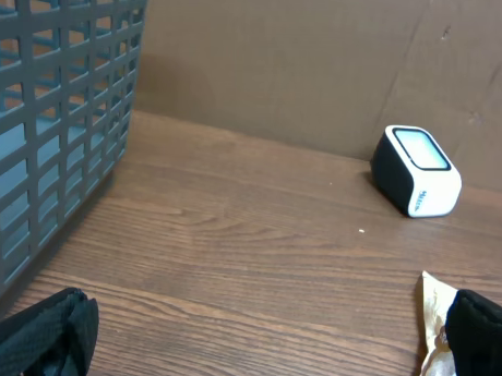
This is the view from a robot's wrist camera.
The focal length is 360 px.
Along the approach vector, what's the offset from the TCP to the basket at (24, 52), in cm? 11.7 cm
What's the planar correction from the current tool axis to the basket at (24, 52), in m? 0.118 m to the left, 0.054 m up
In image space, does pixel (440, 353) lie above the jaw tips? no
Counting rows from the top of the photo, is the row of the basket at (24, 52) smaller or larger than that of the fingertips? smaller
